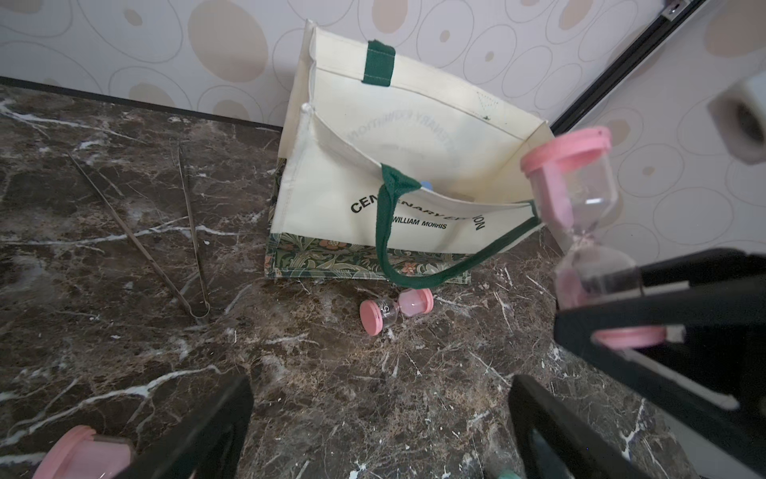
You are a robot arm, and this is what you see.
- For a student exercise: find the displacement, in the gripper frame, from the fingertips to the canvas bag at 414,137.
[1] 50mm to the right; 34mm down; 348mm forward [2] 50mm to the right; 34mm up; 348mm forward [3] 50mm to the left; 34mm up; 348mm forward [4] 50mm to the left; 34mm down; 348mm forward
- 2
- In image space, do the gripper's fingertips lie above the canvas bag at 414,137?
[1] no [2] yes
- 1
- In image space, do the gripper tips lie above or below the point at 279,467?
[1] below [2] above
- 2
